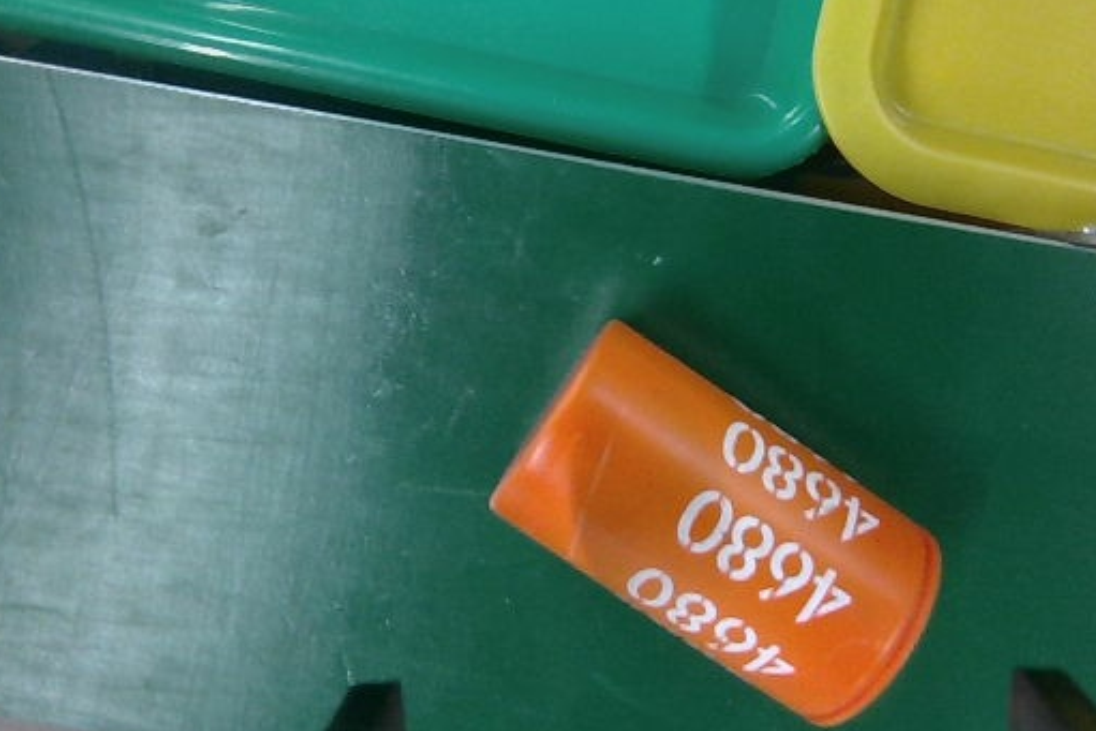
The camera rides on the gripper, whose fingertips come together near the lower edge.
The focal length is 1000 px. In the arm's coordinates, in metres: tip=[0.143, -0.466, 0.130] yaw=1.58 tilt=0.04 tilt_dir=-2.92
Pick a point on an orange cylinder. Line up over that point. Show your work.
Orange cylinder: at (657, 483)
Going straight down, the gripper lands at: (689, 625)
Gap right in the picture ~ -0.006 m
Gap up in the picture ~ 0.028 m
Picture right, in the arm's axes = (cos(yaw), sin(yaw)) = (cos(1.58), sin(1.58)) = (-0.009, 1.000)
Picture up, in the arm's axes = (-sin(yaw), cos(yaw)) = (-1.000, -0.009)
Move = gap right * picture right + gap up * picture up = -0.006 * (-0.009, 1.000) + 0.028 * (-1.000, -0.009) = (-0.028, -0.006) m
New position = tip + move = (0.143, -0.466) + (-0.028, -0.006) = (0.115, -0.472) m
Distance to move = sqrt((-0.028)**2 + (-0.006)**2) = 0.029 m
Lined up already (within 0.02 m)? 0.029 >= 0.02, so no
